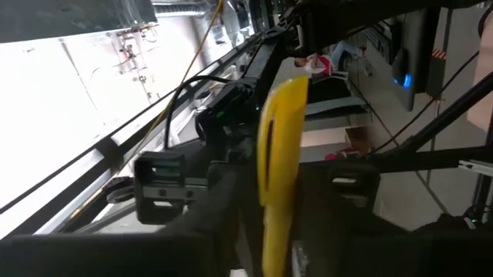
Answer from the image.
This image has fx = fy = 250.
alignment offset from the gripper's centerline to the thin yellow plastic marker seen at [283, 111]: right: 0.004 metres / up: 0.033 metres
